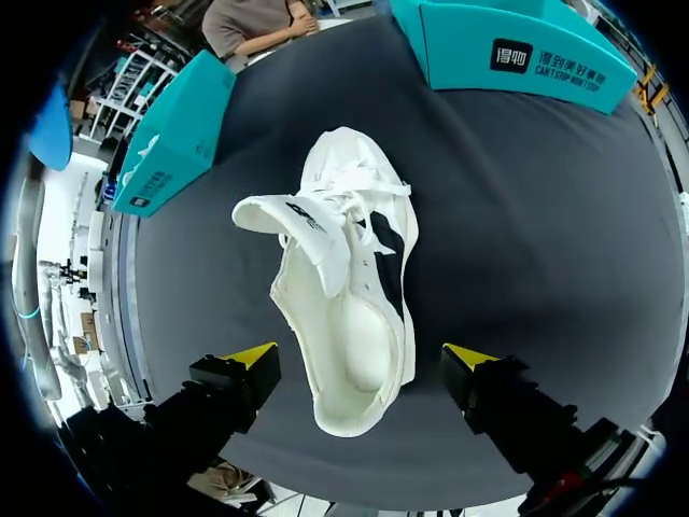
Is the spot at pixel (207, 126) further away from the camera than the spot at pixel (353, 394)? Yep
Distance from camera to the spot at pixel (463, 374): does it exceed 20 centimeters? Nope
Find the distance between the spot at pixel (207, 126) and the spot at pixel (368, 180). Roughly 39.5 centimeters
